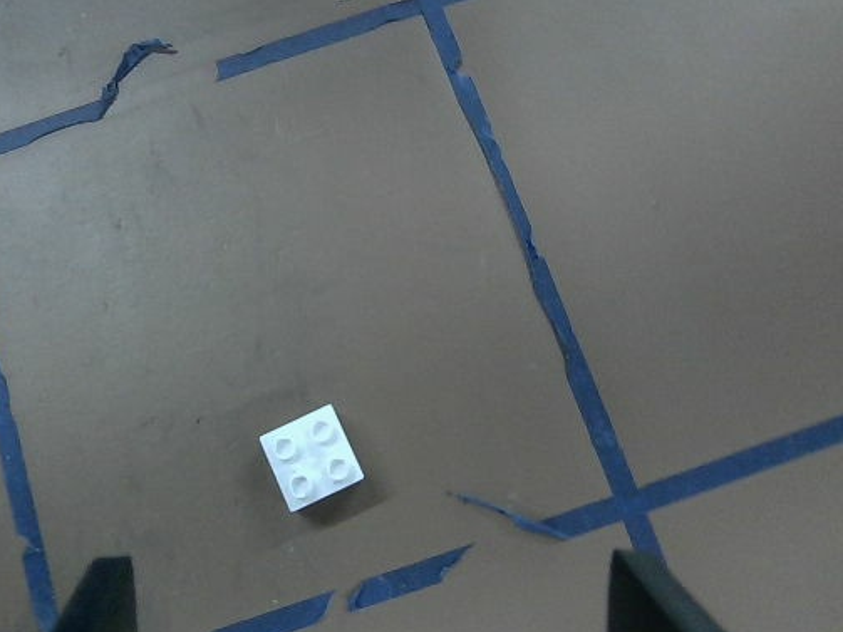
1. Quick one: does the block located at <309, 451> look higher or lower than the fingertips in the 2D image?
higher
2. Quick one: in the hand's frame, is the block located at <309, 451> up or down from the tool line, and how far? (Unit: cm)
down: 2.1 centimetres
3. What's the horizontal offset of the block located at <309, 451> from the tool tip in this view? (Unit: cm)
left: 1.3 centimetres
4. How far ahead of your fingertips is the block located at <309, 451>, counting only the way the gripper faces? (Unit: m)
about 0.142 metres
